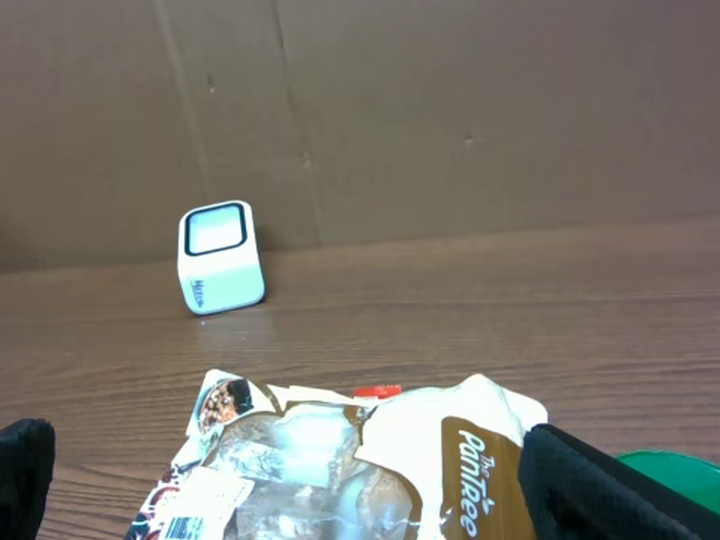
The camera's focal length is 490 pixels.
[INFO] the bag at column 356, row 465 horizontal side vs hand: right
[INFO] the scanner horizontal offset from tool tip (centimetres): left: 7.8
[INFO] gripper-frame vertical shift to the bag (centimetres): down: 13.1
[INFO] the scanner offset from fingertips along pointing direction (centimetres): 41.2
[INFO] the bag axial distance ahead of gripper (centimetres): 11.9
